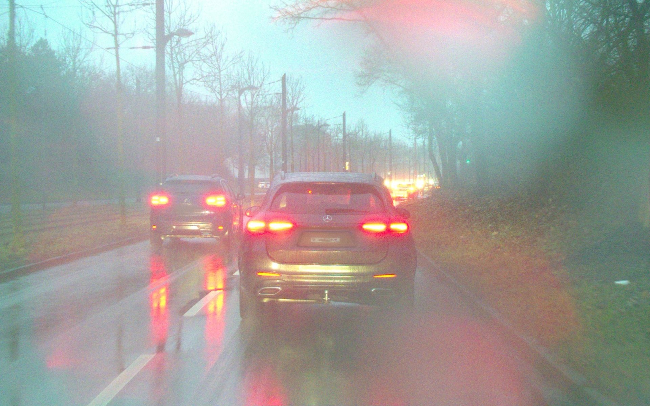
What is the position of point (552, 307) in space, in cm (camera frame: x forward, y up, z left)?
(1182, -110, -234)

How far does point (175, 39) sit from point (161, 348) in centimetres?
2717

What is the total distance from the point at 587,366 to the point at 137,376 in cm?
346

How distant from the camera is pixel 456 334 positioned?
36.6 feet

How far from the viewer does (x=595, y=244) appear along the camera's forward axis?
53.9ft

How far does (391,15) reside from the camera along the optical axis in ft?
118

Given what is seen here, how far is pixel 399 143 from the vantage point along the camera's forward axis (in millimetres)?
11225

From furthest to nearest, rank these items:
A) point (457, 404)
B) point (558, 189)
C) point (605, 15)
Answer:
point (605, 15) > point (558, 189) > point (457, 404)

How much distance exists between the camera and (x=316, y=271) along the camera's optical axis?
11.2m

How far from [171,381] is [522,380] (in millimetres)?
3382

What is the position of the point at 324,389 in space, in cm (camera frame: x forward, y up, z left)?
(1118, -183, -1)

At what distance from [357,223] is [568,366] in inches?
119

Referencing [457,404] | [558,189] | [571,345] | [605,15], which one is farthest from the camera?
[605,15]

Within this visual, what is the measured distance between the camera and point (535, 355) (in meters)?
9.35

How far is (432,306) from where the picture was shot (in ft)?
36.8

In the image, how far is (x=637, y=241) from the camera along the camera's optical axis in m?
14.0

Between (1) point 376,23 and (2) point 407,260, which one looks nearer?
(2) point 407,260

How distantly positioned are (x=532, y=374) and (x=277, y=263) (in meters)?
3.08

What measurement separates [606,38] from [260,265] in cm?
2486

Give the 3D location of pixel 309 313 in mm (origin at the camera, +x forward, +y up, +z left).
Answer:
(11202, -1103, 124)

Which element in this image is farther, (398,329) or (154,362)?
(398,329)

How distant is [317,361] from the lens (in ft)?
36.6

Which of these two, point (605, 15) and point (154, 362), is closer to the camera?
point (154, 362)
